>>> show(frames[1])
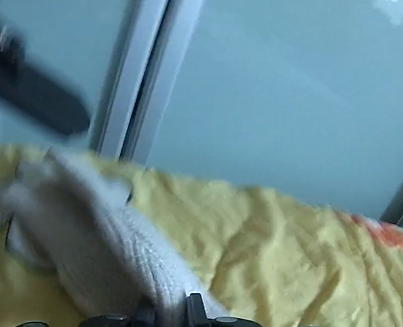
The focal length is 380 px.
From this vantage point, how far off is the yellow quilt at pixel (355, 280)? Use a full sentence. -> The distance between the lens and the yellow quilt at pixel (355, 280) is 0.286 m.
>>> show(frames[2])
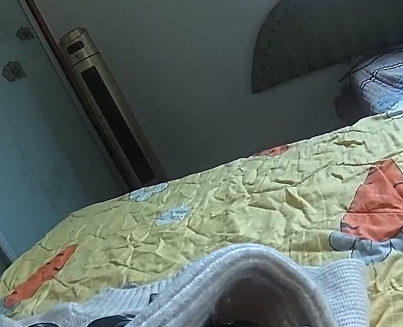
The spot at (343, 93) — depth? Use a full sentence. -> In camera coordinates, the spot at (343, 93) has a depth of 1.222 m.
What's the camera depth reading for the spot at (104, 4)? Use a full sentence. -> The depth of the spot at (104, 4) is 1.466 m.
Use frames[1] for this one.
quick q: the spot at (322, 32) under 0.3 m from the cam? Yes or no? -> no
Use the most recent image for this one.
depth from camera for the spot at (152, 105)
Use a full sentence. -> The distance from the camera to the spot at (152, 105) is 1.578 m.
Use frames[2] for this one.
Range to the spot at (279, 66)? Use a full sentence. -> The photo places the spot at (279, 66) at a depth of 1.384 m.
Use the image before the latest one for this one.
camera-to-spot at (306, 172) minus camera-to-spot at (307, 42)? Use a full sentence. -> The depth gap between the spot at (307, 42) and the farther spot at (306, 172) is 0.145 m.
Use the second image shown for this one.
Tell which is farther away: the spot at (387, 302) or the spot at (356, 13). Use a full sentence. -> Between the spot at (387, 302) and the spot at (356, 13), the object deeper in the scene is the spot at (356, 13).
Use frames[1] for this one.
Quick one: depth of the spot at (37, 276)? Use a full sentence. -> The spot at (37, 276) appears at a camera distance of 0.196 m.
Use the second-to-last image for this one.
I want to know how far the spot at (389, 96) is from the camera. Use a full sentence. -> The photo places the spot at (389, 96) at a depth of 0.678 m.
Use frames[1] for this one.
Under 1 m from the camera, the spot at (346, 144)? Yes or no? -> yes
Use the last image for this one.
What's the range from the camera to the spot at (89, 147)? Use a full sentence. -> The spot at (89, 147) appears at a camera distance of 1.626 m.
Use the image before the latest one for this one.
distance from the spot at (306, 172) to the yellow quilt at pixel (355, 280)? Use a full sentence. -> Measured in 3D, the distance from the spot at (306, 172) to the yellow quilt at pixel (355, 280) is 0.463 m.
